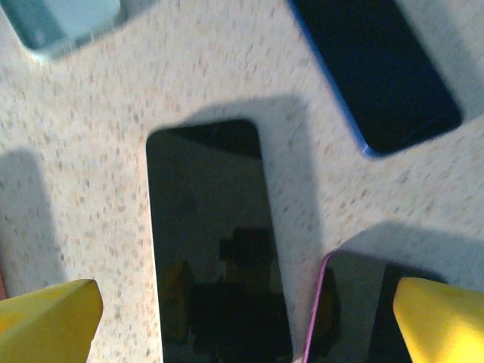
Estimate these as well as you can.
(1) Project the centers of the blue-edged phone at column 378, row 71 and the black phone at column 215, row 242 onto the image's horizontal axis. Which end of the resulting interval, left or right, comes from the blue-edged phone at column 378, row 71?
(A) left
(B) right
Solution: B
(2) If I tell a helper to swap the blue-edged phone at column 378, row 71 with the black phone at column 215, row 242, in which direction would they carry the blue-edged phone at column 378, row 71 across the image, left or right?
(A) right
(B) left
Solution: B
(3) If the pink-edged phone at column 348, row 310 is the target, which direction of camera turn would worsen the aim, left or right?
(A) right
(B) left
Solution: B
